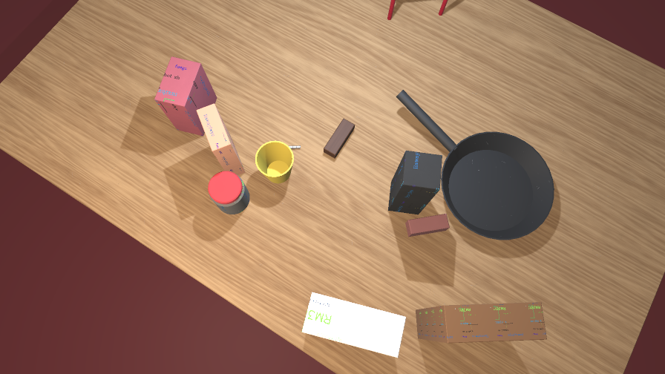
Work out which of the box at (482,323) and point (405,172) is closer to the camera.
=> box at (482,323)
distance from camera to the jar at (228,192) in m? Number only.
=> 0.906
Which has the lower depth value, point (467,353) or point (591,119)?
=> point (467,353)
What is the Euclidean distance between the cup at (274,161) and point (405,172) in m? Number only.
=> 0.330
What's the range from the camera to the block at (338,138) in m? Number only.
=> 1.018
